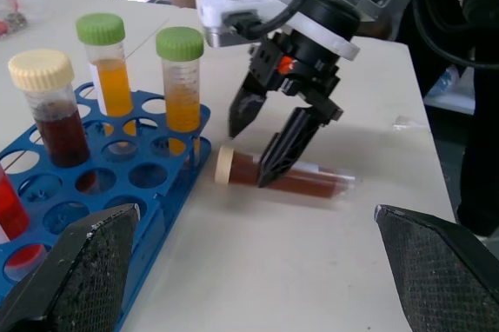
Does the green cap located at (177, 43) come in narrower than 2 cm? (Y/N) N
Compared to the brown tube, does the blue rack located at (135, 168) lie to the left or the right in this wrist-camera image? left
To get to the green cap located at (177, 43), must the brown tube move right or left in the picture? left
The brown tube stays where it is. Does the green cap located at (177, 43) need to move up or down in the image to get there? down
